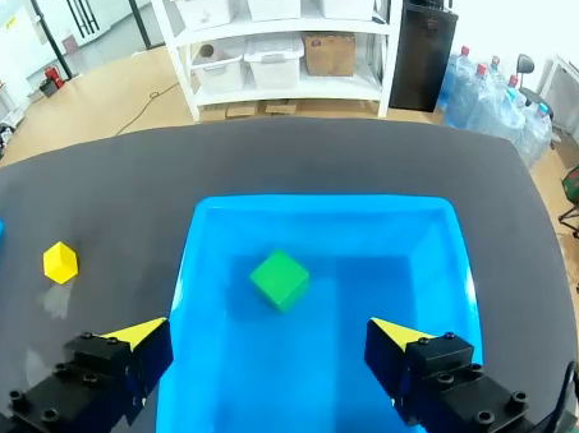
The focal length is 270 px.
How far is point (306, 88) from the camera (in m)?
1.294
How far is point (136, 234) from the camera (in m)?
0.252
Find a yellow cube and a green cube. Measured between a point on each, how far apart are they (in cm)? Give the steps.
Yellow cube: at (60, 263), depth ~ 21.2 cm
Green cube: at (279, 276), depth ~ 18.4 cm
Gap across the image ~ 22.8 cm
Depth gap = 21.2 - 18.4 = 2.8 cm
Total distance = sqrt(gap across the image**2 + depth gap**2) = sqrt(22.8**2 + 2.8**2) = 23.0 cm
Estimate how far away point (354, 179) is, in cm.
25.8
